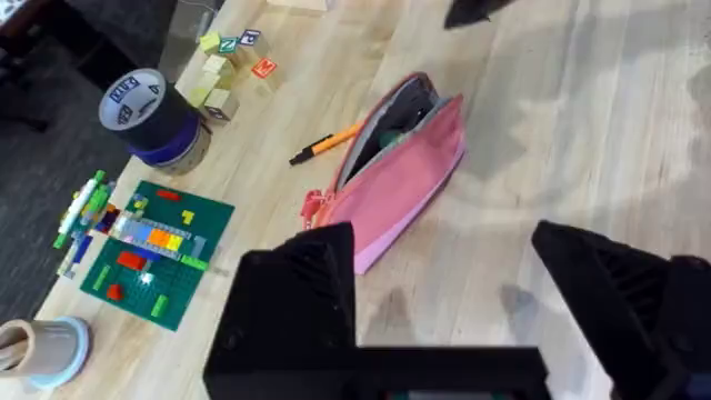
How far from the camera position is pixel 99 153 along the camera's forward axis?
1863 millimetres

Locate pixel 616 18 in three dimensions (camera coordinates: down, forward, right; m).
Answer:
(-0.225, 0.490, 0.320)

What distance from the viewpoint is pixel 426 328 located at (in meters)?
0.40

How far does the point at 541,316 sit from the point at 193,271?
38.2 cm

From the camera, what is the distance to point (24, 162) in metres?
1.97

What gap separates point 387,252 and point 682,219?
284 mm

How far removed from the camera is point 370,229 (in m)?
0.40

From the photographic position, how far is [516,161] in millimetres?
448

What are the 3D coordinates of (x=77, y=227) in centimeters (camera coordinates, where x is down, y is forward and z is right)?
(2.5, 42.9, -29.2)

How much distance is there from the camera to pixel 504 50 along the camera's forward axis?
509mm

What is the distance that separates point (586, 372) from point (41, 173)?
2.30 metres

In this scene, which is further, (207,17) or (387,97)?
(207,17)

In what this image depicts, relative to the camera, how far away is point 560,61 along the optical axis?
484 mm

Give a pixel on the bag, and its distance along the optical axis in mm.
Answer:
(404,177), 393 mm

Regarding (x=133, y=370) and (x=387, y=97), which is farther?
(x=133, y=370)

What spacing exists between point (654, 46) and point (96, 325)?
0.73 meters

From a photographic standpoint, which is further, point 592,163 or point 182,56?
point 182,56

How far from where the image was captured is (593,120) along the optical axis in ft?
1.46
